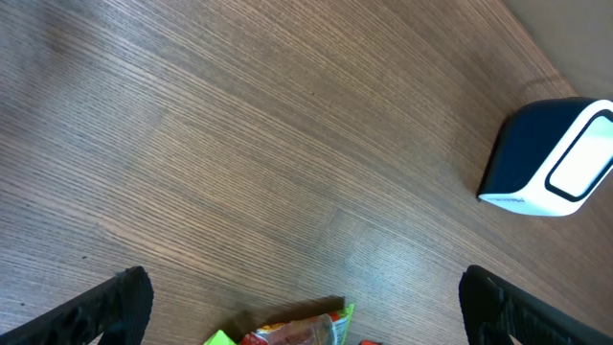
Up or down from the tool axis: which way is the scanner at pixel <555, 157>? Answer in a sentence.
For pointing at the scanner at pixel <555, 157>, the required vertical shift in gripper coordinates is down.
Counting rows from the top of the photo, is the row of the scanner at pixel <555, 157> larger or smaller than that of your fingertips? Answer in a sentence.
The row number is smaller for the scanner at pixel <555, 157>.
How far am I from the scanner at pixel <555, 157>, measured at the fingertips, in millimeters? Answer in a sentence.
From the end effector fingertips to the scanner at pixel <555, 157> it is 293 millimeters.
